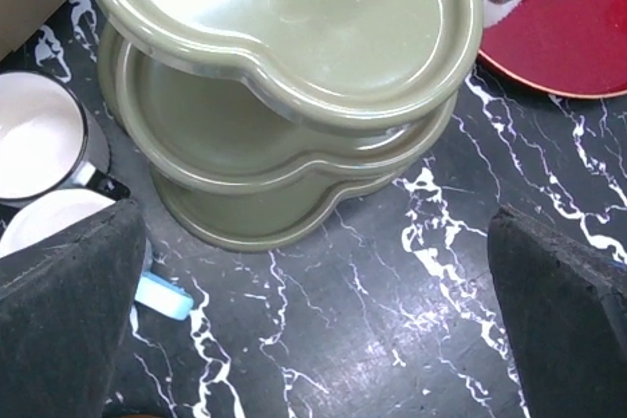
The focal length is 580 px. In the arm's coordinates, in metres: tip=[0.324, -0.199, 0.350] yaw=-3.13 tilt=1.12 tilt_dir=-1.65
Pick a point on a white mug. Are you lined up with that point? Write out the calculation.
White mug: pixel (23, 137)
Where the gripper would land if lowered vertically: (242, 256)
Offset right in the picture ≈ -0.154 m
Offset up in the picture ≈ 0.076 m
Picture right, in the arm's axes = (cos(yaw), sin(yaw)) = (cos(-3.13), sin(-3.13)) = (-1.000, -0.012)
Picture up, in the arm's axes = (-sin(yaw), cos(yaw)) = (0.012, -1.000)
Move = offset right × picture right + offset up × picture up = -0.154 × (-1.000, -0.012) + 0.076 × (0.012, -1.000) = (0.155, -0.074) m
Target = tip + move = (0.324, -0.199) + (0.155, -0.074) = (0.479, -0.273) m
Length of the move = √(0.155² + (-0.074)²) = 0.172 m
Lined up (within 0.02 m)? 0.172 ≥ 0.02, so no
